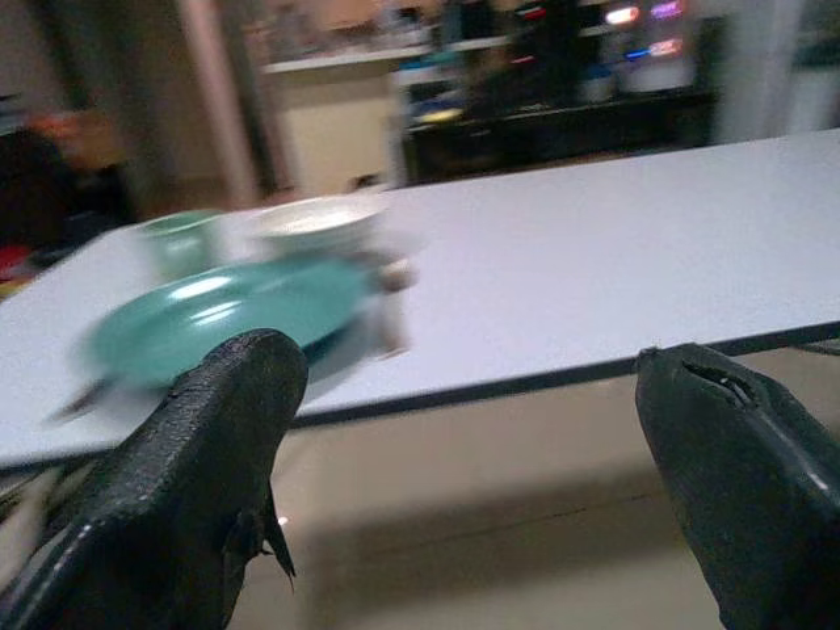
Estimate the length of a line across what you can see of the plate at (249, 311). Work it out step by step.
Real span ≈ 22.4 cm
Edge pixels: (90, 353), (366, 282)
Span in the image = √((366 − 90)² + (353 − 282)²) = 285 px
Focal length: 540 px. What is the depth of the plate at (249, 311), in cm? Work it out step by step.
Depth = focal length × real span / span in the image = 540 × 22.4 / 285 = 42.4 cm
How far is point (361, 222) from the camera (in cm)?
55.8
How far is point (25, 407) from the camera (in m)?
0.406
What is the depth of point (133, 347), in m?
0.429
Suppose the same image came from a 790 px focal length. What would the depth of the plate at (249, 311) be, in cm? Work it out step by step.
Depth = focal length × real span / span in the image = 790 × 22.4 / 285 = 62.1 cm
